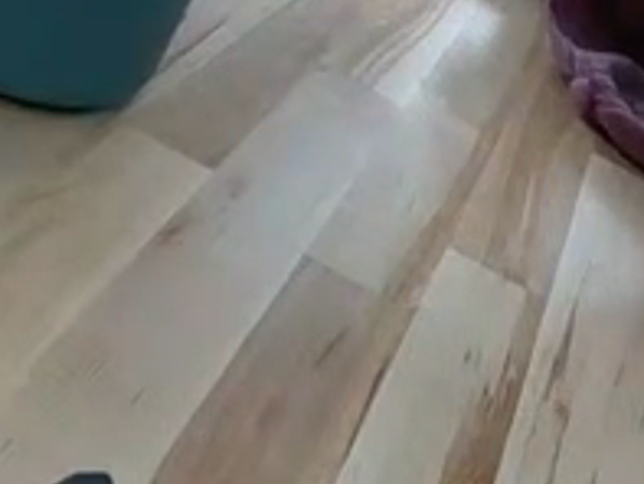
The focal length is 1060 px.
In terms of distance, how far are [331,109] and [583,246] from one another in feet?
0.407

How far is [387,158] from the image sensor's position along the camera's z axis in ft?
1.490

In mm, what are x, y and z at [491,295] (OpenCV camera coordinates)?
(65, 21, 403)

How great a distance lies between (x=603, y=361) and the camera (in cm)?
39.7

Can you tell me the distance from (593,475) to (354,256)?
11.5 centimetres

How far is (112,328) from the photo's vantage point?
31.5 cm

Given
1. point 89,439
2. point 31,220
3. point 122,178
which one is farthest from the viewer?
point 122,178

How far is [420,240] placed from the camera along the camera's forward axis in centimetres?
41.3

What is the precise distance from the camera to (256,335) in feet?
1.106

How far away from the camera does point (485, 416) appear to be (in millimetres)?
346

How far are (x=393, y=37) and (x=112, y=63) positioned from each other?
209 mm

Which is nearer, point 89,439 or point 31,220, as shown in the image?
point 89,439

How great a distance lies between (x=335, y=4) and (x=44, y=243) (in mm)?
270

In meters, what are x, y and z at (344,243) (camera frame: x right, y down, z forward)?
(0.009, 0.001, 0.395)

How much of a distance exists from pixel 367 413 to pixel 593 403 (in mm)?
94

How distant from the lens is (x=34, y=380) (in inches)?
11.33

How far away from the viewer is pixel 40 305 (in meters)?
0.312

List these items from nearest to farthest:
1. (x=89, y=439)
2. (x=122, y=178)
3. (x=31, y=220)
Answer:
1. (x=89, y=439)
2. (x=31, y=220)
3. (x=122, y=178)

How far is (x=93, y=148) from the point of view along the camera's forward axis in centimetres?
38.2

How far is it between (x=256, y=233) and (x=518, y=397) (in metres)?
0.108

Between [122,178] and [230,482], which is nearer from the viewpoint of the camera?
[230,482]

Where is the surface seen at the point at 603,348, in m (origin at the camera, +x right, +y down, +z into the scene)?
(0.108, 0.041, 0.403)
